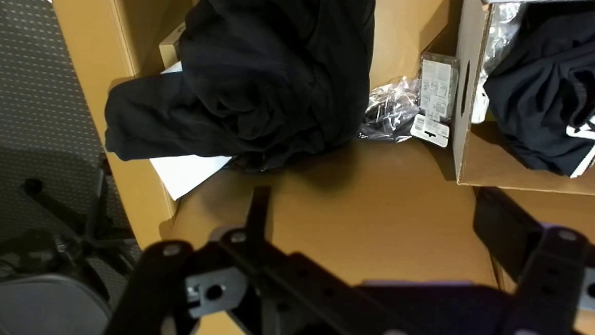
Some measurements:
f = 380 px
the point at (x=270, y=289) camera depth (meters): 0.093
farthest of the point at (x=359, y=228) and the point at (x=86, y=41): point at (x=359, y=228)
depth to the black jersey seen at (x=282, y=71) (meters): 0.610
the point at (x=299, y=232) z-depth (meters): 0.672
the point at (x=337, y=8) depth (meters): 0.635
